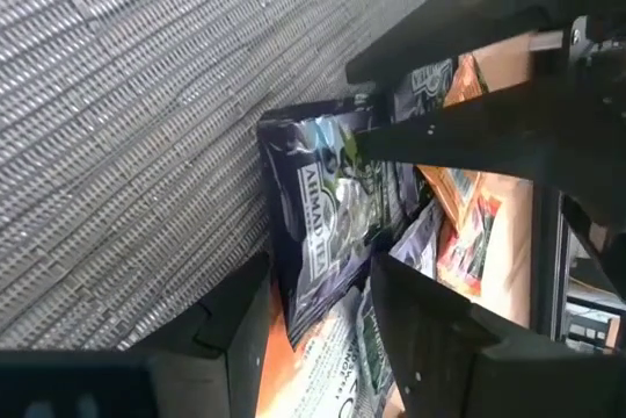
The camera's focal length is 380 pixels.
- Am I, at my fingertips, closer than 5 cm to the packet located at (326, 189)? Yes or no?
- Yes.
